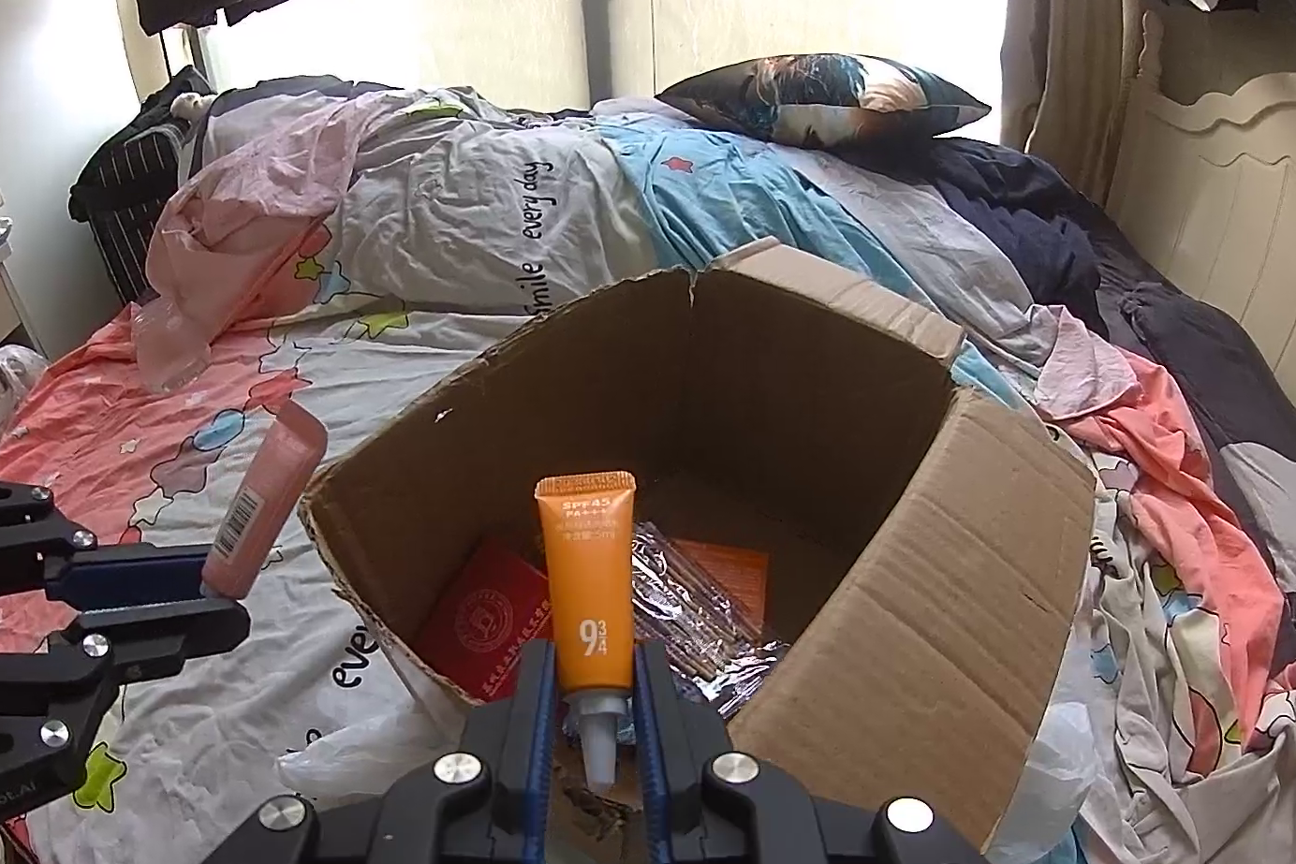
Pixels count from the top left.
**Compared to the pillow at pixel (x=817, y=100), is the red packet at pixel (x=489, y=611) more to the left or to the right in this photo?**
Left.

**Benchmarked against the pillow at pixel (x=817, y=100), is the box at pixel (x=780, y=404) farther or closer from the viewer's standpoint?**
Closer.

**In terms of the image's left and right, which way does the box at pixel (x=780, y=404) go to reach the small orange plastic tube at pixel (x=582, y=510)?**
Left.

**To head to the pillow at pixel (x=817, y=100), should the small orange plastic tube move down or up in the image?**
Up.

